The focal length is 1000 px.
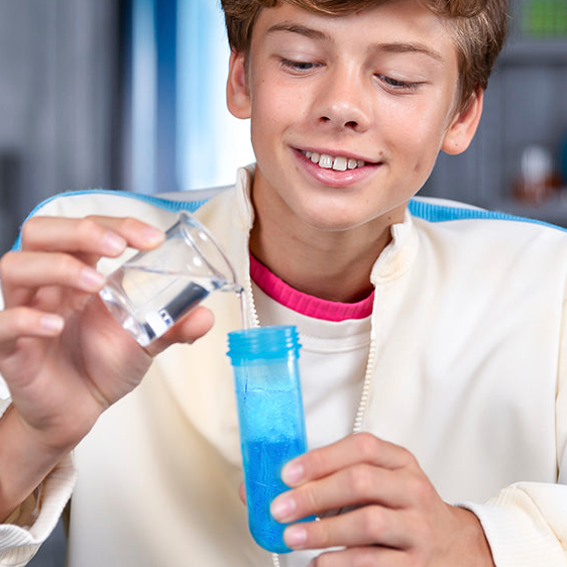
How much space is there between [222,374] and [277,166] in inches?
10.4

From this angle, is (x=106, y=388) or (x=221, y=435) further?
(x=221, y=435)

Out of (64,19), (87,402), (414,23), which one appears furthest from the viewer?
(64,19)

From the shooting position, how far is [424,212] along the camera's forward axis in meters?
1.46

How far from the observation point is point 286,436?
31.8 inches

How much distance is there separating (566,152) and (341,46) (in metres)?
2.36

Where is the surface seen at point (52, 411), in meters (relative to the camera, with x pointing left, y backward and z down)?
(0.19, -0.83, 0.11)

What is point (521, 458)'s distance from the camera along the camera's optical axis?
3.94 feet

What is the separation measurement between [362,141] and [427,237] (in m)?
0.30

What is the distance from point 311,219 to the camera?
3.69ft

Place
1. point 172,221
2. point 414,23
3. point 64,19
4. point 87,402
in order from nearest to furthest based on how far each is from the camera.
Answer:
point 87,402
point 414,23
point 172,221
point 64,19

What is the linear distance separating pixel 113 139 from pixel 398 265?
2424mm

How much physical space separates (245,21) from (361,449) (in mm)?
667

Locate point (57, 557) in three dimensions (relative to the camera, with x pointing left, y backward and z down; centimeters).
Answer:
(63, -276, 76)

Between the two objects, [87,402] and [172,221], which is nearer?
[87,402]

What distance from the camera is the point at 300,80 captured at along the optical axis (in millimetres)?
1110

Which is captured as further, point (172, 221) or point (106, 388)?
point (172, 221)

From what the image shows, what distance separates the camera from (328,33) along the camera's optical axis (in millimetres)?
1090

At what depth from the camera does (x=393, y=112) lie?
1105 millimetres

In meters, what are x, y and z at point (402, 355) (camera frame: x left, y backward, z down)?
(-0.14, -1.22, 0.09)

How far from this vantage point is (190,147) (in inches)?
145

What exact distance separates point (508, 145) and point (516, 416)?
231 cm

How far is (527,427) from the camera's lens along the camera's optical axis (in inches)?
47.3
